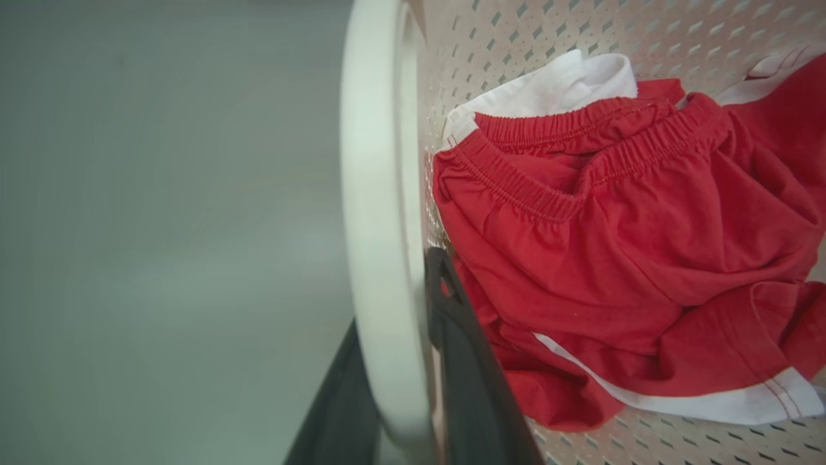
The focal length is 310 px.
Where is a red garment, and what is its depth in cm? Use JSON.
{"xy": [632, 208], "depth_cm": 14.3}
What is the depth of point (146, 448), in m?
0.314
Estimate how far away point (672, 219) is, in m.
0.139
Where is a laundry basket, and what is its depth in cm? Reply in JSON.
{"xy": [500, 46], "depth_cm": 15.5}
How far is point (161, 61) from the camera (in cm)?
33.8
